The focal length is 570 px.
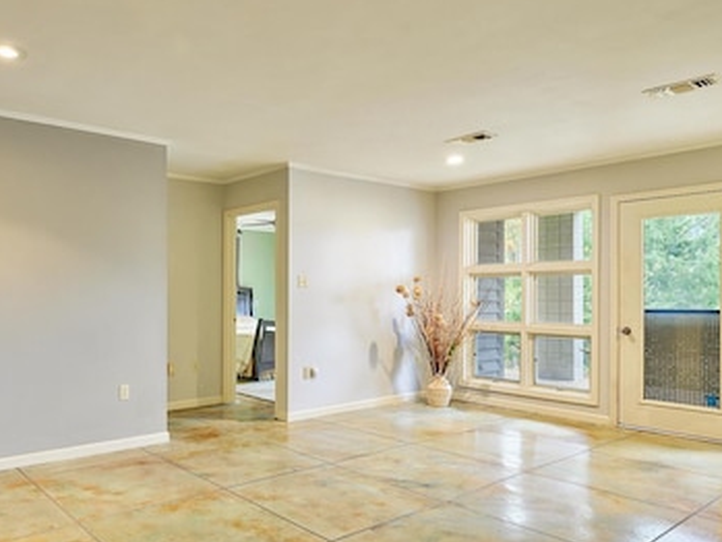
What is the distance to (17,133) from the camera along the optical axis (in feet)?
11.7

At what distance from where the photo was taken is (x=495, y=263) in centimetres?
668

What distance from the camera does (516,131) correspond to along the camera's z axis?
183 inches

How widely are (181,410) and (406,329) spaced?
262 centimetres

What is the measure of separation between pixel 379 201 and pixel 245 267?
4.55m

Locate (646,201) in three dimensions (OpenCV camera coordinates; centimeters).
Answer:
(238, -58, 564)

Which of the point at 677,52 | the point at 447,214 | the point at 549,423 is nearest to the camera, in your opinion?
the point at 677,52

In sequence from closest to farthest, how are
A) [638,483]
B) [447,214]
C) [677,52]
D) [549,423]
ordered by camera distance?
1. [677,52]
2. [638,483]
3. [549,423]
4. [447,214]

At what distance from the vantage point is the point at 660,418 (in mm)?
5529

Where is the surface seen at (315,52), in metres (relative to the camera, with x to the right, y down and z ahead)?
(-0.25, -1.09, 2.95)

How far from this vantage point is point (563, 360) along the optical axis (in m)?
6.17

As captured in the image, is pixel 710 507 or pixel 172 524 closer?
pixel 172 524

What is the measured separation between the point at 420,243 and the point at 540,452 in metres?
2.80

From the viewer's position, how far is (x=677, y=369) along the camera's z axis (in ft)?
18.0

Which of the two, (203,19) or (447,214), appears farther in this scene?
(447,214)

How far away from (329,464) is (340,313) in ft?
6.66

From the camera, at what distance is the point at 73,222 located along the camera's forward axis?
12.5 ft

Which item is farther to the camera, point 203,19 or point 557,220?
point 557,220

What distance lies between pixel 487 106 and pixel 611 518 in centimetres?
252

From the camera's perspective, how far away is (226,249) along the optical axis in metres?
5.96

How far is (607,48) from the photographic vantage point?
3166mm

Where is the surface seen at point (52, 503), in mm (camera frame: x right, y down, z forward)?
(-1731, 1315, 2903)

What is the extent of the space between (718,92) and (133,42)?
11.2 feet
